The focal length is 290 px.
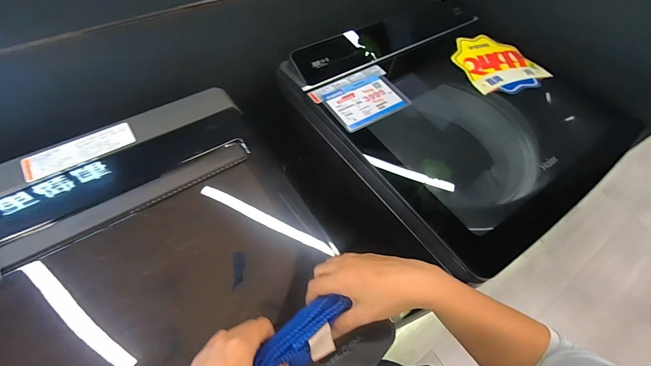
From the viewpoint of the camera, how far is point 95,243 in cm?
56.7

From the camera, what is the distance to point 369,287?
307mm

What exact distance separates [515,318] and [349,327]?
19.0 cm

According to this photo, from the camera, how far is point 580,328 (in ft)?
5.36

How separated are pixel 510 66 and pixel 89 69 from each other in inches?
43.96

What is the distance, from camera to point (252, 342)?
11.51 inches

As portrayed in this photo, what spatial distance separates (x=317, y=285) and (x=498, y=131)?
711 millimetres

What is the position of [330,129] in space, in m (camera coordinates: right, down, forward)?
(0.010, -0.103, 0.563)

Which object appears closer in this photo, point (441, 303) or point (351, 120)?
point (441, 303)

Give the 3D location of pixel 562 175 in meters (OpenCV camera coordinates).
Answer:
(0.394, -0.013, 0.487)

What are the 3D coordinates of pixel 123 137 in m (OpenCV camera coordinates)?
(-0.341, -0.077, 0.495)

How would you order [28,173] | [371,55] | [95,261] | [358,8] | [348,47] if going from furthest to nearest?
[348,47]
[371,55]
[358,8]
[95,261]
[28,173]

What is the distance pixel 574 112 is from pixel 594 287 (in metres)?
1.43

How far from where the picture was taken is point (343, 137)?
0.54 m

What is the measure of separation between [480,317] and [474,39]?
67.6 cm

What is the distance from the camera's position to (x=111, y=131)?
19.72 inches

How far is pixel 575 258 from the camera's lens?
1.57m

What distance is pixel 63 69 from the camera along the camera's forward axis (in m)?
0.80

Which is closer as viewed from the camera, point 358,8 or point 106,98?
point 106,98

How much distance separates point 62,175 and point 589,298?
2283mm

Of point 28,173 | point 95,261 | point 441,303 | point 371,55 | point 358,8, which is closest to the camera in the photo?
point 441,303

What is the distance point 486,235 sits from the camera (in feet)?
1.46

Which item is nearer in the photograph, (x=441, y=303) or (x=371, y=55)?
(x=441, y=303)
